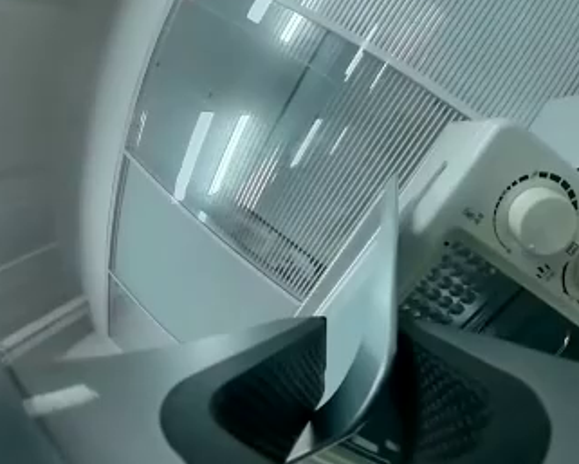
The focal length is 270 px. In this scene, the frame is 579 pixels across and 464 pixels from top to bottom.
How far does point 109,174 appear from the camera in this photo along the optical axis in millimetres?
1811

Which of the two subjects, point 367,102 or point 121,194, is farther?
point 121,194

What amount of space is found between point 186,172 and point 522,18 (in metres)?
1.59

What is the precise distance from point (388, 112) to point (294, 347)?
924 mm

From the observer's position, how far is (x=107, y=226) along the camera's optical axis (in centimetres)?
207.0

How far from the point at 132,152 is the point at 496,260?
6.305 ft

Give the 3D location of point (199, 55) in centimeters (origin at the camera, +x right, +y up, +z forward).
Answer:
(-46.4, 80.2, 113.2)

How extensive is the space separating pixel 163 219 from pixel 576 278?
1.80 meters

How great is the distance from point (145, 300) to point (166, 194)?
1.07 meters

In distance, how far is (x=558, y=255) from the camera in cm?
11.2

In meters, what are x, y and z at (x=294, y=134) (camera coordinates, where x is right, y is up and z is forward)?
(0.012, 0.382, 1.037)

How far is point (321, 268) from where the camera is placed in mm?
1211

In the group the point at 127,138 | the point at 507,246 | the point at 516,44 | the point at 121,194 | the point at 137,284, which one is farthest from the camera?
the point at 137,284

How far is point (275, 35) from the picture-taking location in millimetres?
922

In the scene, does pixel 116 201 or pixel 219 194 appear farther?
pixel 116 201

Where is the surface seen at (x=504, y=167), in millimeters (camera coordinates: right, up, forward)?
(113, 32, 112)

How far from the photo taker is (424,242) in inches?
5.99

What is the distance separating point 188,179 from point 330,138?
831mm

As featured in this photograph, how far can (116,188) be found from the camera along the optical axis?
1807mm

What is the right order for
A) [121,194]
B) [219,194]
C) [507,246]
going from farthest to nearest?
[121,194] → [219,194] → [507,246]

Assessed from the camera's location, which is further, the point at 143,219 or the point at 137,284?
the point at 137,284

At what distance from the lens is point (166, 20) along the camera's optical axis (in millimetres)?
1155

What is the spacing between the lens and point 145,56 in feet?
4.26
